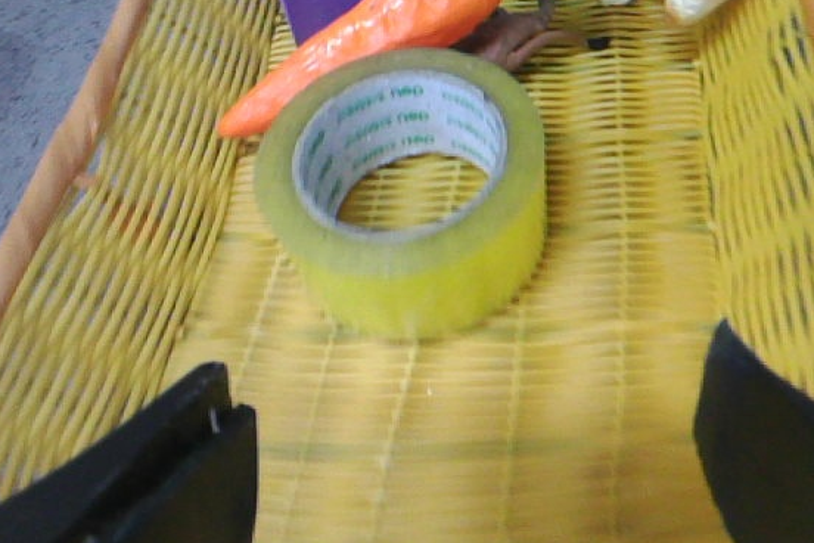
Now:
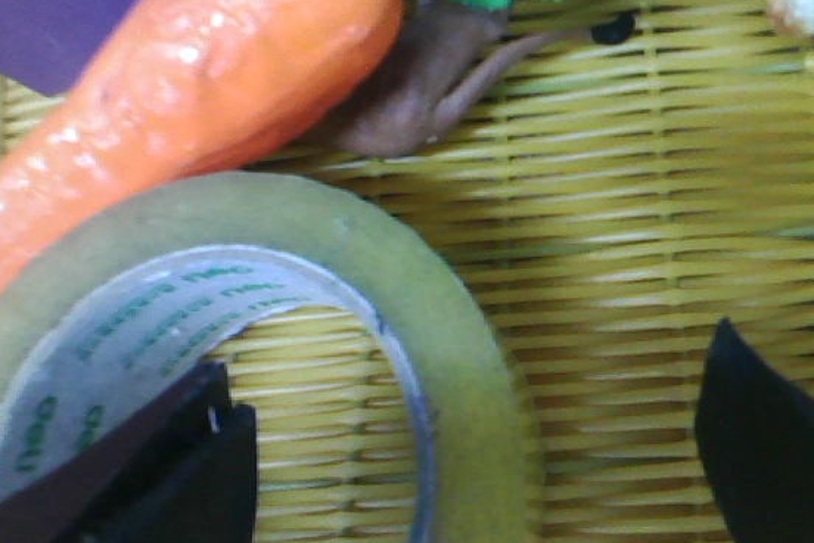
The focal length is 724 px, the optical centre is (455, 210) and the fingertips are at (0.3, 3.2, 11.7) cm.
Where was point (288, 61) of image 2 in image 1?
out of view
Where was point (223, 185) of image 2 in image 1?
[420, 46]
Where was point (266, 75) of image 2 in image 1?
[448, 0]
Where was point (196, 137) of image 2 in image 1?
[411, 26]
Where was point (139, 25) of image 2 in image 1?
out of view
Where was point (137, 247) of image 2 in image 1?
[375, 70]
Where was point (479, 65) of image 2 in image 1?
[532, 39]
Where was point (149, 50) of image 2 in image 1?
out of view
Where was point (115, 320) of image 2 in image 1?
[355, 107]
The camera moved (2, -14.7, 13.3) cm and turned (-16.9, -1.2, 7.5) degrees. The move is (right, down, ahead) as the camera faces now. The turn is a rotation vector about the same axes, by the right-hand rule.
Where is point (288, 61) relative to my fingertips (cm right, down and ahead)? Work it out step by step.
In image 1: out of view, so can't triangulate
Depth ≈ 13.9 cm
Right of the camera = (x - centre x) × depth / focal length = (288 - 455) × 13.9 / 724 = -3.2 cm
Down from the camera = (y - centre y) × depth / focal length = (61 - 210) × 13.9 / 724 = -2.9 cm
Offset = (right, down, depth) - fingertips = (-3.2, -2.9, 13.9) - (0.3, 3.2, 11.7) = (-3.5, -6.1, 2.2) cm
Between the fingers? no
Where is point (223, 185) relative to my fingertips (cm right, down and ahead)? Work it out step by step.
In image 1: (420, 46)
Lens distortion: small
With the camera's turn undone = (420, 46) rotated by (16.9, 1.2, -7.5) degrees = (393, -195)
Parallax in y = -195 - 185 = -380 px
Pixels from centre = -195 - 210 = -405 px
Depth = (focal length × move down - pixels from centre × move ahead) / parallax = (724 × (-14.7) - (-405) × 13.3) / (-380) = (-10642.8 - (-5386.5)) / (-380) = -5256.3 / (-380) = 13.8 cm
Right of the camera = (x - centre x) × depth / focal length = (223 - 455) × 13.8 / 724 = -4.4 cm
Down from the camera = (y - centre y) × depth / focal length = (185 - 210) × 13.8 / 724 = -0.5 cm
Offset = (right, down, depth) - fingertips = (-4.4, -0.5, 13.8) - (0.3, 3.2, 11.7) = (-4.7, -3.7, 2.1) cm
Between the fingers? no
